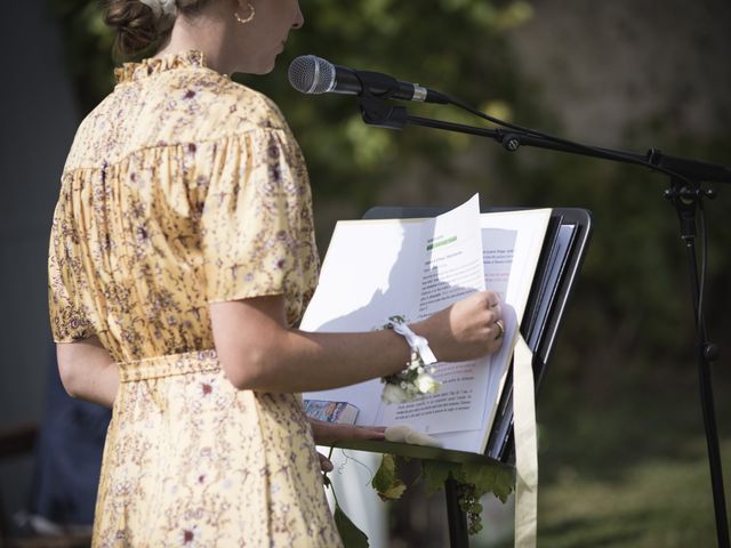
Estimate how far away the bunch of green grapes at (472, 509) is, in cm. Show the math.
Opposite edges: (467, 484), (475, 534)
Actual size across the line of sight ≈ 6.5 cm
Size in the image = √((475 - 467)² + (534 - 484)²) = 51 px
Focal length ≈ 3560 px
Depth = focal length · actual size / size in the image = 3560 · 6.5 / 51 = 453.7 cm
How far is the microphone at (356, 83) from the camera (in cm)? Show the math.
Opposite edges: (289, 84), (444, 95)
Actual size across the line of sight ≈ 19.2 cm
Size in the image = √((444 - 289)² + (95 - 84)²) = 155 px
Depth = focal length · actual size / size in the image = 3560 · 19.2 / 155 = 441.0 cm
